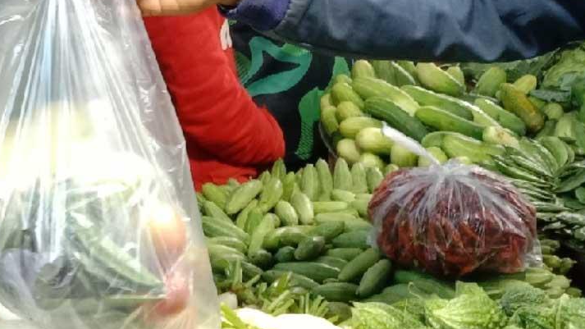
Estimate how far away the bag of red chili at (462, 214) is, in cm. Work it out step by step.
Edge pixels: (369, 218), (536, 218)
Physical size ~ 35.8 cm
Apparent size = 536 - 369 = 167 px
Focal length ~ 1140 px
Distance = focal length * physical size / apparent size = 1140 * 35.8 / 167 = 244.4 cm
